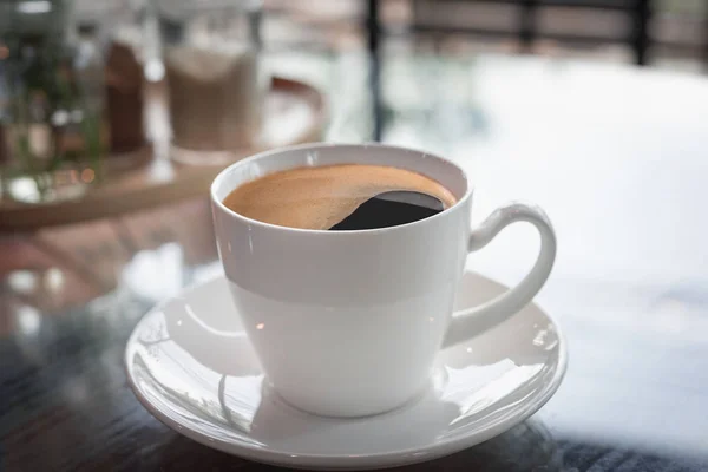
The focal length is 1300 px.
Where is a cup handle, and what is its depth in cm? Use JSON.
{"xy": [519, 292], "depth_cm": 44.4}
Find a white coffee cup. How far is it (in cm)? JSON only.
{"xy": [360, 284], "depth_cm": 40.4}
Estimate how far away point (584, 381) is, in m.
0.455
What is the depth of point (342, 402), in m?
0.421
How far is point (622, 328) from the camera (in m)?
0.490
